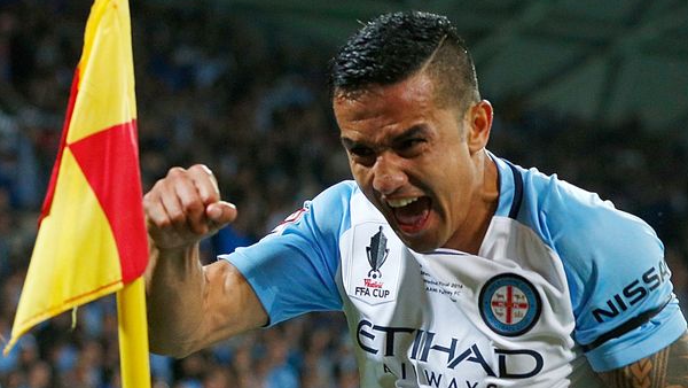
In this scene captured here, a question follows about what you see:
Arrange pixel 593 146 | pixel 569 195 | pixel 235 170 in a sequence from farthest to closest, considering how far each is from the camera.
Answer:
pixel 593 146 > pixel 235 170 > pixel 569 195

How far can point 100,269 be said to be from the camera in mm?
2403

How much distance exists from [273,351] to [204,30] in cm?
619

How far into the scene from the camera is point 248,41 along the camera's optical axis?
16.2m

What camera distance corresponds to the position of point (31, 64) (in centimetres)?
1155

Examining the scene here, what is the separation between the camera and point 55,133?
10620 mm

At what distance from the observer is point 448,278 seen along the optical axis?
304 centimetres

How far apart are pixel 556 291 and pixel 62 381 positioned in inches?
216

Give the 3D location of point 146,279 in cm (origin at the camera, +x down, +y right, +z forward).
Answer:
(20, -47, 289)

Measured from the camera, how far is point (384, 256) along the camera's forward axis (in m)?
3.17

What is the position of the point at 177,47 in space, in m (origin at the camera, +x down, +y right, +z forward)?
(-1.73, -1.98, 14.37)

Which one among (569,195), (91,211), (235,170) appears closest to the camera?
(91,211)

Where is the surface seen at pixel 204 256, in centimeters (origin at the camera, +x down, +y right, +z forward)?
(54, -120, 1041)

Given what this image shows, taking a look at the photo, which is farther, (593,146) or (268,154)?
(593,146)

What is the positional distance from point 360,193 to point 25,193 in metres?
7.18

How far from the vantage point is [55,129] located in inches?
423

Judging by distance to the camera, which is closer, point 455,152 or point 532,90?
point 455,152

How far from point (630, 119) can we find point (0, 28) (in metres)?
11.1

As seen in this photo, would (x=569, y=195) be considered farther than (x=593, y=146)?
No

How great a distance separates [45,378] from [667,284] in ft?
18.9

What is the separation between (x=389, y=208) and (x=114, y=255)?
0.69 metres

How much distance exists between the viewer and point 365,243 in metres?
3.21

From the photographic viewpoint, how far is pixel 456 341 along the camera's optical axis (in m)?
3.01
